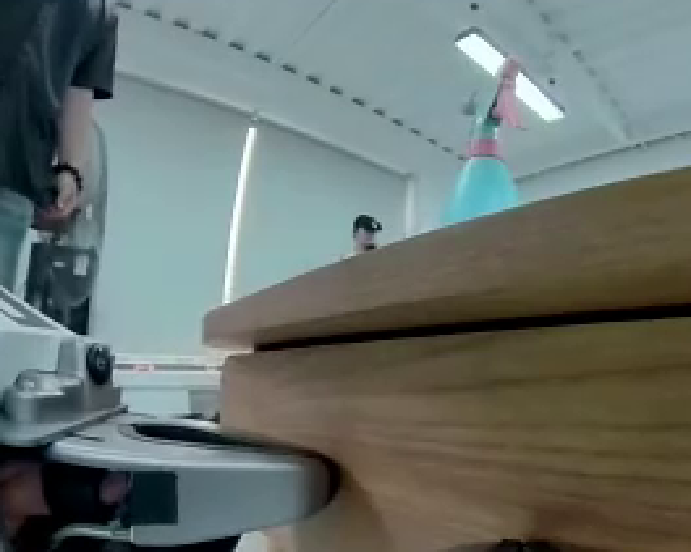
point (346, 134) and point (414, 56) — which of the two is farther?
point (346, 134)

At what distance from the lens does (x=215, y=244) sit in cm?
345.5

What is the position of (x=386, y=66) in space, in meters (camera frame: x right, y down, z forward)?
(0.231, -1.753, 3.312)

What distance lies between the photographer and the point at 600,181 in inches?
133.20

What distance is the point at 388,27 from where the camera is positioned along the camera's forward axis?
2.88 metres

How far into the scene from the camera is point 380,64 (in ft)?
10.80

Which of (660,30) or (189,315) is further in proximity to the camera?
(189,315)

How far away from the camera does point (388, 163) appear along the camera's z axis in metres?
4.20

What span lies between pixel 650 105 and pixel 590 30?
1.10 m

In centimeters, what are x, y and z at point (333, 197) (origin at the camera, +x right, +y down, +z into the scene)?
(-12.5, -74.1, 399.2)

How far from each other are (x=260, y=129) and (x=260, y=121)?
6.8cm

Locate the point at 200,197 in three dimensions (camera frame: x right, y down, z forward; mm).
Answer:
(-1174, -628, 3435)

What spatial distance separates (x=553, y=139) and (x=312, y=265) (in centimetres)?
275.8

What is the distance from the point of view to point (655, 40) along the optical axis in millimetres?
2127

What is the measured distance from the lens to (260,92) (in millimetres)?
3547

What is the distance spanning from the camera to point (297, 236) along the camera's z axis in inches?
148.98

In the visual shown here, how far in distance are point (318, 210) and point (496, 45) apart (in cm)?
212.2

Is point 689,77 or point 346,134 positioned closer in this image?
point 689,77

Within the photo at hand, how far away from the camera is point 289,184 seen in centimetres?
380.3

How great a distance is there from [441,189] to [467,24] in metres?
2.04

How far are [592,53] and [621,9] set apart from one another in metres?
0.48
